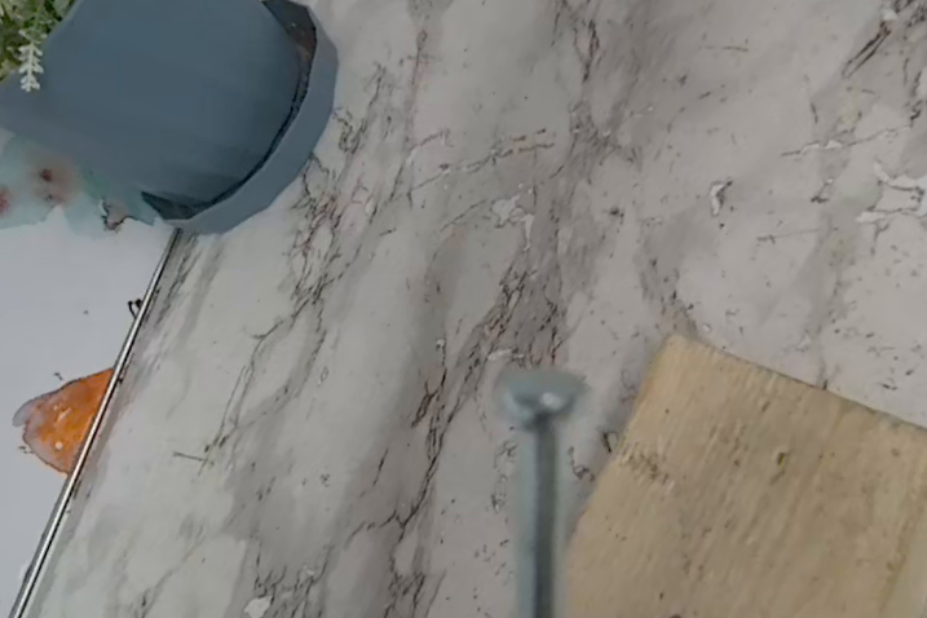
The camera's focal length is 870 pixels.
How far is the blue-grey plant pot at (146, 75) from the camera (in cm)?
37.9
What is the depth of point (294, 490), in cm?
36.0
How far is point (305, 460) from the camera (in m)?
0.364
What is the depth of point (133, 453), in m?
0.424
